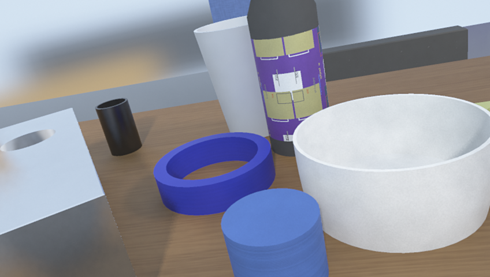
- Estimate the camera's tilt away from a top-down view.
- About 68 degrees.
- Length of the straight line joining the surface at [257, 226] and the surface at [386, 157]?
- About 14.8 cm.
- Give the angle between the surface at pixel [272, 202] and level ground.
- About 0 degrees.
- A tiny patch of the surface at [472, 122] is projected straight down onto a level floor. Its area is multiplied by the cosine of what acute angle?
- About 89 degrees.
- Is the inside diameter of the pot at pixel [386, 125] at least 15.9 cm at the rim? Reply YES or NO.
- NO.
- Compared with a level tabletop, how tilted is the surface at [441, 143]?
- About 85 degrees.
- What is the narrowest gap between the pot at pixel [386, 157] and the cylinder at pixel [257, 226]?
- About 1.2 cm.
